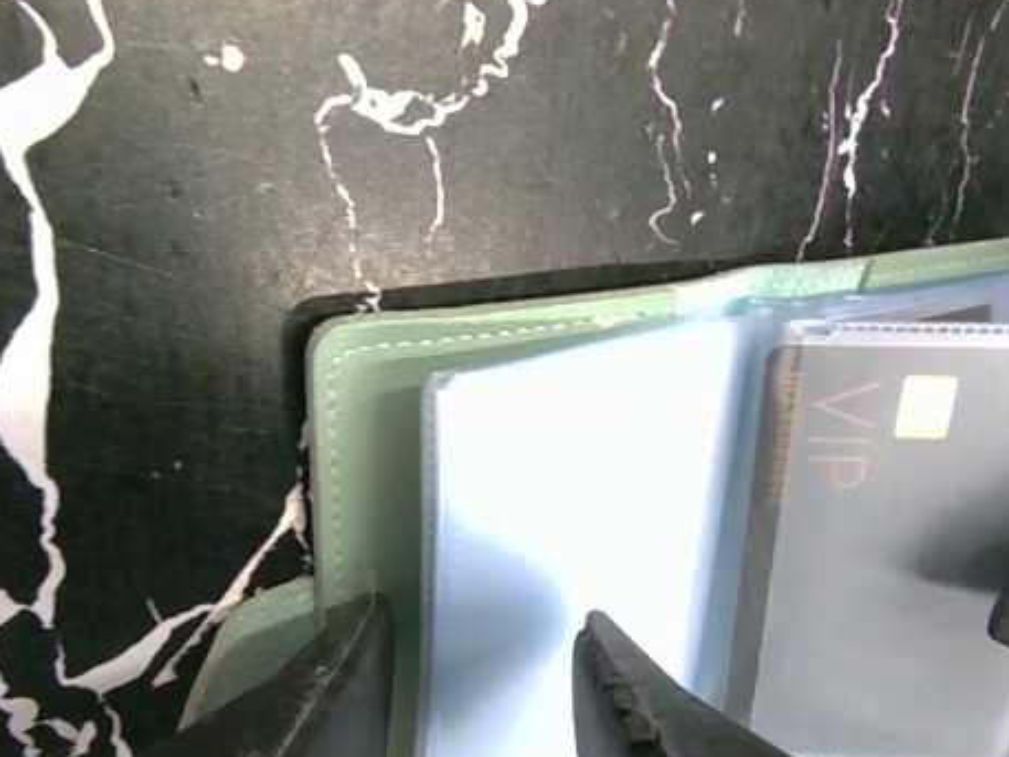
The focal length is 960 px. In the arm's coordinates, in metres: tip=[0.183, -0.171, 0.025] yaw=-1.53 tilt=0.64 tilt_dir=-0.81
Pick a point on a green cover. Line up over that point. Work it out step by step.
Green cover: pixel (352, 502)
Spot straight below the gripper: (475, 621)
Error right in the image ≈ -0.016 m
Error up in the image ≈ 0.022 m
Image right, in the arm's axes = (cos(yaw), sin(yaw)) = (cos(-1.53), sin(-1.53)) = (0.041, -0.999)
Image up, in the arm's axes = (-sin(yaw), cos(yaw)) = (0.999, 0.041)
Move = error right · image right + error up · image up = -0.016 · (0.041, -0.999) + 0.022 · (0.999, 0.041) = (0.021, 0.017) m
Goal = tip + move = (0.183, -0.171) + (0.021, 0.017) = (0.204, -0.154) m
Length of the move = √(0.021² + 0.017²) = 0.027 m
Lined up to begin with (within 0.02 m)? 0.027 ≥ 0.02, so no
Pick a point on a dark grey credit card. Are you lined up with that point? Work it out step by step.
Dark grey credit card: pixel (921, 544)
Spot straight below the gripper: (475, 621)
Error right in the image ≈ 0.081 m
Error up in the image ≈ 0.000 m
Image right, in the arm's axes = (cos(yaw), sin(yaw)) = (cos(-1.53), sin(-1.53)) = (0.041, -0.999)
Image up, in the arm's axes = (-sin(yaw), cos(yaw)) = (0.999, 0.041)
Move = error right · image right + error up · image up = 0.081 · (0.041, -0.999) + 0.000 · (0.999, 0.041) = (0.003, -0.081) m
Goal = tip + move = (0.183, -0.171) + (0.003, -0.081) = (0.186, -0.252) m
Length of the move = √(0.003² + (-0.081)²) = 0.081 m
Lined up (within 0.02 m)? 0.081 ≥ 0.02, so no
